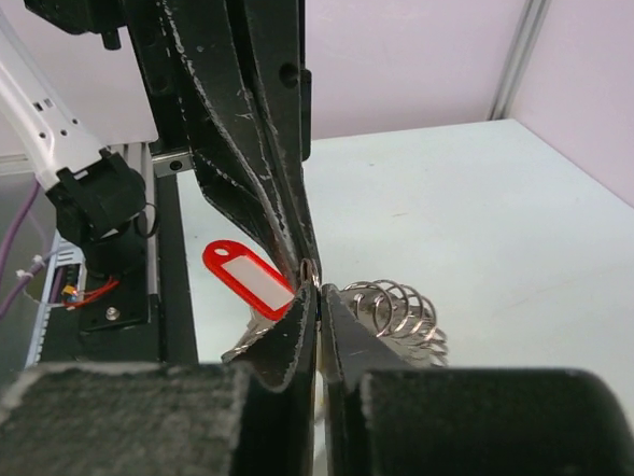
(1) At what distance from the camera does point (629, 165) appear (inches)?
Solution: 26.3 inches
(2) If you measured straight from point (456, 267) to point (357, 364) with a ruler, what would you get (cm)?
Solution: 50.8 centimeters
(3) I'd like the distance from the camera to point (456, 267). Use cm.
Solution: 55.4 centimeters
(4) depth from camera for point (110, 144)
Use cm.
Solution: 74.4 centimeters
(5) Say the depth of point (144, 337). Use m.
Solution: 0.452 meters
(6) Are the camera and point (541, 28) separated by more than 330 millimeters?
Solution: yes
